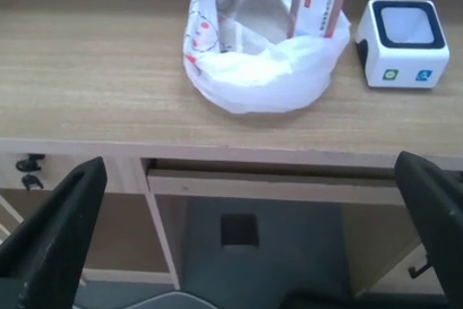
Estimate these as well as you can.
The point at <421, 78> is 2.0 centimetres above the table.
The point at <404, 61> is 4.5 centimetres above the table.
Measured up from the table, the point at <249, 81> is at 5.9 centimetres.
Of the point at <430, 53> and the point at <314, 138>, the point at <314, 138> is lower.
